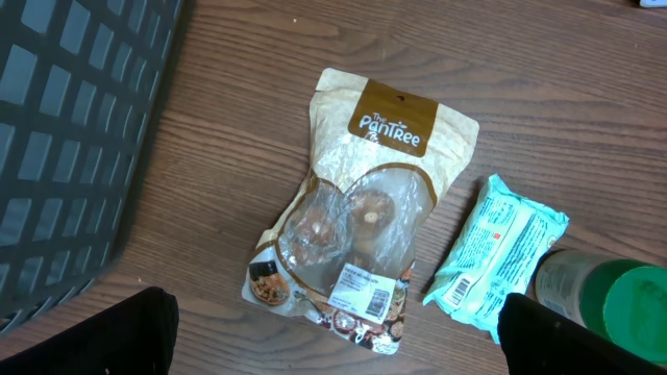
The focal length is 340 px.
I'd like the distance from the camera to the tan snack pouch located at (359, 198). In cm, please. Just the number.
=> 28.4
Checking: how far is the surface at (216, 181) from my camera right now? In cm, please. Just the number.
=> 31.8
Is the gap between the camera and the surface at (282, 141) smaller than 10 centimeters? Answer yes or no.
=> No.
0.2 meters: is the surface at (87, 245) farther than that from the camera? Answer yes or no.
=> Yes.
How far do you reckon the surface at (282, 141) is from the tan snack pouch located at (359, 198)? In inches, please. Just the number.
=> 3.7
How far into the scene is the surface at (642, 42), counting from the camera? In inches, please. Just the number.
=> 12.6
